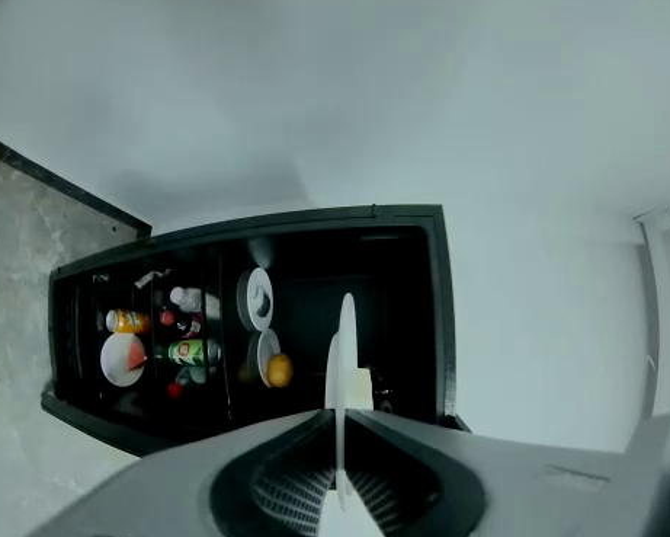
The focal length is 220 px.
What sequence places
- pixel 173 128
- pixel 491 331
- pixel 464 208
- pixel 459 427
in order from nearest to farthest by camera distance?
pixel 459 427 → pixel 173 128 → pixel 491 331 → pixel 464 208

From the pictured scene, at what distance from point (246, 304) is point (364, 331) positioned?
1.084 feet

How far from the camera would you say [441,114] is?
43.7 cm

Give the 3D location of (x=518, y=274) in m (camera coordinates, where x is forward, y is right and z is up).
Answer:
(0.687, 0.682, 0.002)

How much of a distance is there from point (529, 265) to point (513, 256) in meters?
0.083

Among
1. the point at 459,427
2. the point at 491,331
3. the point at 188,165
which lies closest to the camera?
the point at 459,427

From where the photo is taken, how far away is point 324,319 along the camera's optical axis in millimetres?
616

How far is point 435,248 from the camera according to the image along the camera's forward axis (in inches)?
12.53

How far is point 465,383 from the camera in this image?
617 mm

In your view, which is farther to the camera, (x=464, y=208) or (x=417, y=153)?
(x=464, y=208)

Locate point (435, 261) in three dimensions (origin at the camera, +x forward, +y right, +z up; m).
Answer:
(0.314, 0.149, 0.014)

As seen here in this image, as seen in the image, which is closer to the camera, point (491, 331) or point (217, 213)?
point (491, 331)

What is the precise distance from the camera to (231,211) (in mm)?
773

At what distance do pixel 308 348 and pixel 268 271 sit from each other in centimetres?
24.9

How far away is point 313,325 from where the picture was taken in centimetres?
61.5

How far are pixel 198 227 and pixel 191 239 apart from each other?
2.4 centimetres

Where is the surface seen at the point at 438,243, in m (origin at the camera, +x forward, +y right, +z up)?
(0.319, 0.156, 0.041)

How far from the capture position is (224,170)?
0.599 meters

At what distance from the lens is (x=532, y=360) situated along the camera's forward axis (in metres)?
0.609

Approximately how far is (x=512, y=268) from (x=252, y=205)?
980 mm

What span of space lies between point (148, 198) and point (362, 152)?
731mm

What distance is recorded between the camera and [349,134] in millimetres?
513
